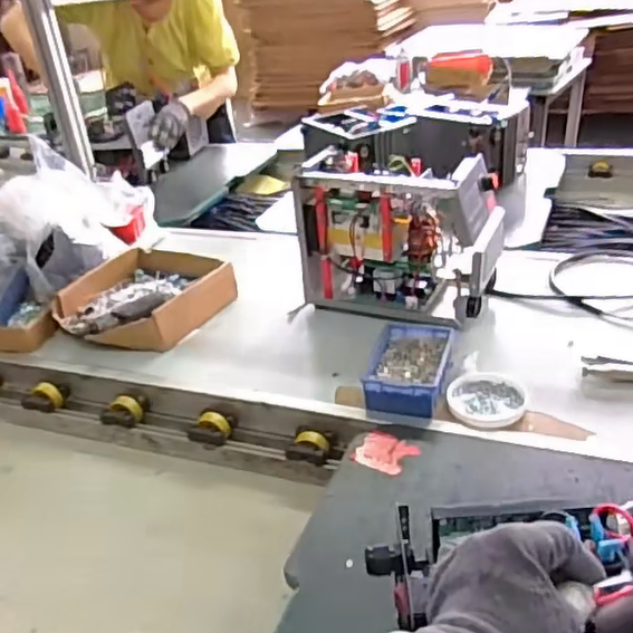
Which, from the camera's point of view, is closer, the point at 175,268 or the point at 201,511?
the point at 201,511

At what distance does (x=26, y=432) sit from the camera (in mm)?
1042

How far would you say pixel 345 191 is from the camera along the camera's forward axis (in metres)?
1.06

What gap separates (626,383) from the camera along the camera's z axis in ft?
2.85

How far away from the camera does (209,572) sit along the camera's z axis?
78.5 centimetres

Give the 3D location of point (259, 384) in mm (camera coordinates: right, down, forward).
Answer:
(-85, 103, 1008)

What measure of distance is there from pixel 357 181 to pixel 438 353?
28.9 cm

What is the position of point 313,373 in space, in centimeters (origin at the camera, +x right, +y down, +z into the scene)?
(-0.5, 8.8, 102.6)

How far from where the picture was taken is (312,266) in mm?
1110

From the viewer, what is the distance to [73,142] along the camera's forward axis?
144.1 cm

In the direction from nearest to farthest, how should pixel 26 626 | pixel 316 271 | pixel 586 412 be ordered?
pixel 26 626 < pixel 586 412 < pixel 316 271

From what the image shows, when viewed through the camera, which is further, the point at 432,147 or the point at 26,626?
the point at 432,147

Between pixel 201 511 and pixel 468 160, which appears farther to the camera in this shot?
pixel 468 160

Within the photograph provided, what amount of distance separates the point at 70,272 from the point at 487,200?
71.7cm

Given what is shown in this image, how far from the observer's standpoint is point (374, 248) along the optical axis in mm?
1062

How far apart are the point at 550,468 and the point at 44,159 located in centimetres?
92.5

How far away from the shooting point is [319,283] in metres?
1.13

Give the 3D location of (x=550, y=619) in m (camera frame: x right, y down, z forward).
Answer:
(0.126, 0.163, 0.356)

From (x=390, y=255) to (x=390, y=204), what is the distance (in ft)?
0.28

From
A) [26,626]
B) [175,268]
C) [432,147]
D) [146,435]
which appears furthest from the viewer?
[432,147]

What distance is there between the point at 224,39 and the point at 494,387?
1435mm

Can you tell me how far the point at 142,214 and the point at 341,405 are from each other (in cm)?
74.7

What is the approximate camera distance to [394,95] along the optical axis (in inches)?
89.07
